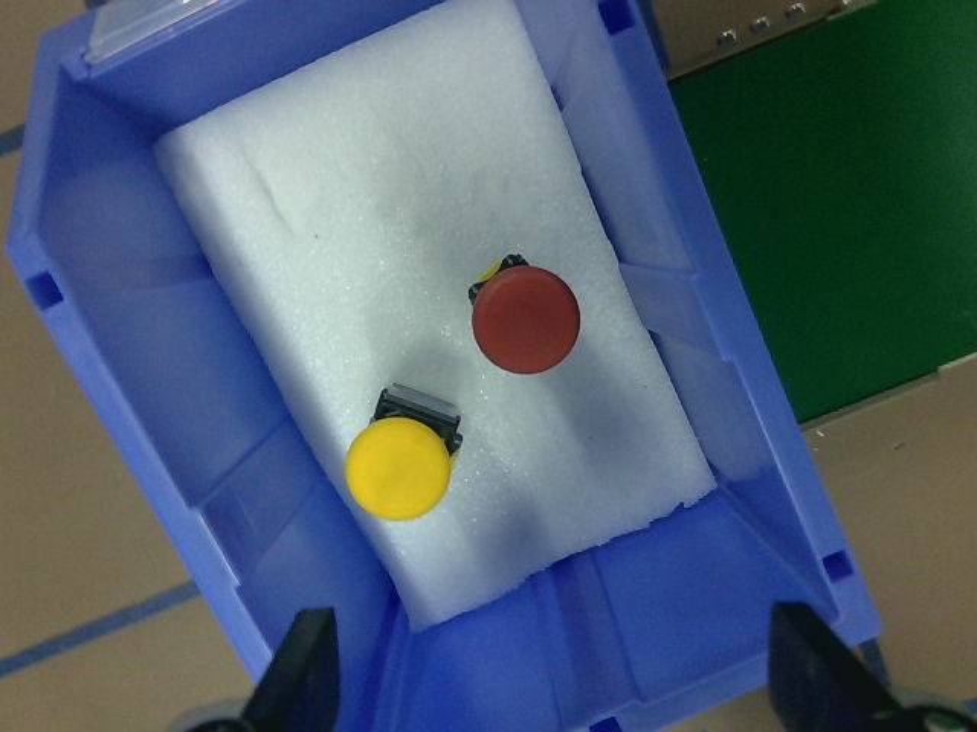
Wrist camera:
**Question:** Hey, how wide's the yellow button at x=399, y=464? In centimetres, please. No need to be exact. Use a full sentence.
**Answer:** The real width of the yellow button at x=399, y=464 is roughly 4 cm.

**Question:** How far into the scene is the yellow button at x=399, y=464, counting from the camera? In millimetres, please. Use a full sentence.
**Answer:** From the lens, the yellow button at x=399, y=464 is about 257 mm away.

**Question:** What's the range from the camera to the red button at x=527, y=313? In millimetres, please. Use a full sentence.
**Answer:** The depth of the red button at x=527, y=313 is 250 mm.

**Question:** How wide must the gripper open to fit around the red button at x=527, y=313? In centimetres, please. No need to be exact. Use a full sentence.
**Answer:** The red button at x=527, y=313 is approximately 4 cm in width.

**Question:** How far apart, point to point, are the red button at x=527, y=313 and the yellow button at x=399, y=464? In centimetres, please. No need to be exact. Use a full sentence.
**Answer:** The red button at x=527, y=313 and the yellow button at x=399, y=464 sit about 7 cm from each other.

